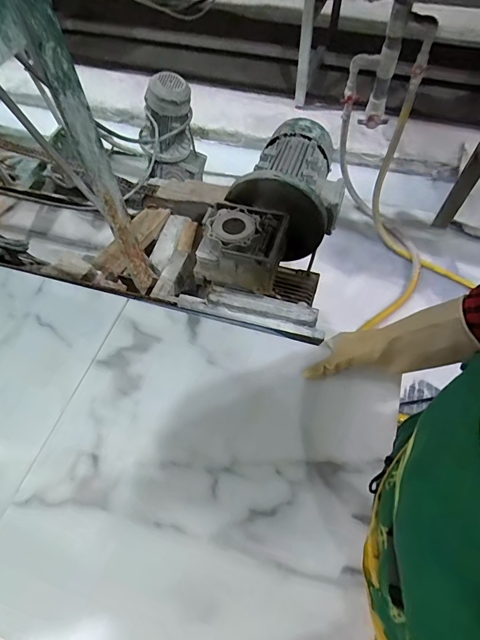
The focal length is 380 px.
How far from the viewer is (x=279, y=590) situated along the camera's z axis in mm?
431

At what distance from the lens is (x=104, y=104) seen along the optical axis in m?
2.318

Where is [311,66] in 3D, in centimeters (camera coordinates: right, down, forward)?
(41.3, -146.7, 222.1)

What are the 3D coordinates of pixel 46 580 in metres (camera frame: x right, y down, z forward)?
(-0.217, 0.293, 0.431)

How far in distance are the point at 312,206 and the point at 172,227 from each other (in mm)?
439

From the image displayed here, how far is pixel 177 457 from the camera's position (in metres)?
0.513

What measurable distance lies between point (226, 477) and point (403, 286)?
1404mm

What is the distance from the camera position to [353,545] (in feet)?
1.475

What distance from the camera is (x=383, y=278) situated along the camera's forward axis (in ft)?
5.465

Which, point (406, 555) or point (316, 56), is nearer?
point (406, 555)

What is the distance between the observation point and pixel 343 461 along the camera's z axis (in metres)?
0.500

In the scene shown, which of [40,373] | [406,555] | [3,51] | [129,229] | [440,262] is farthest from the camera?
[440,262]

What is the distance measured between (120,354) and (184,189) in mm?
682

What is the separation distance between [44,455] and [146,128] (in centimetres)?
125.4

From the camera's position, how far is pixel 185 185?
1.149 m

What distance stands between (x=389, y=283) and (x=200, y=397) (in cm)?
133.6

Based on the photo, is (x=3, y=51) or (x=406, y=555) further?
(x=3, y=51)

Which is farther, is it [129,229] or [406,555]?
[129,229]

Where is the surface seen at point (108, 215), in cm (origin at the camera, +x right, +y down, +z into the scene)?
(-20.6, -16.3, 60.1)

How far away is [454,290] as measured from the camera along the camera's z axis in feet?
4.998

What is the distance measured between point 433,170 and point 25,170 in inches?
77.17

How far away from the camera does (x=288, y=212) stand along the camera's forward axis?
688mm

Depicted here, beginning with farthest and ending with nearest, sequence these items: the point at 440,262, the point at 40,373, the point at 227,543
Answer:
the point at 440,262 → the point at 40,373 → the point at 227,543
